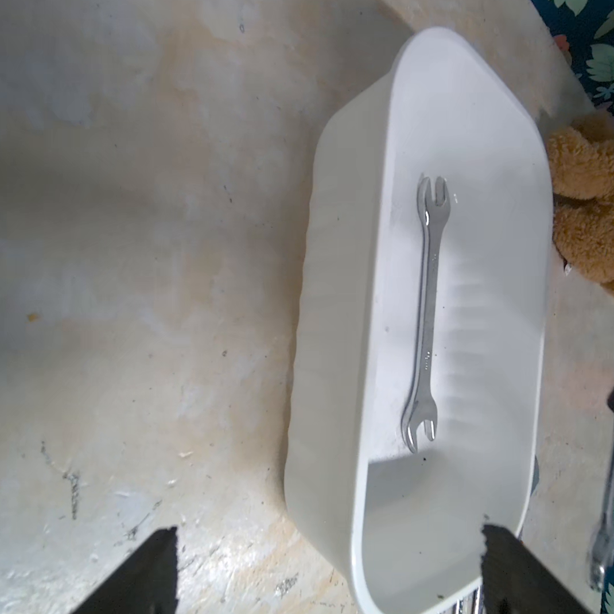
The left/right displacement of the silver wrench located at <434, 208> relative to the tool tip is 2.4 inches right.
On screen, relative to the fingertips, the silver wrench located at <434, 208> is higher.
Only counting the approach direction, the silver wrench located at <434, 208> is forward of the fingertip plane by 7.9 inches.
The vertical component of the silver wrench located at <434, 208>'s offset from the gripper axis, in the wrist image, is 1.5 inches up.
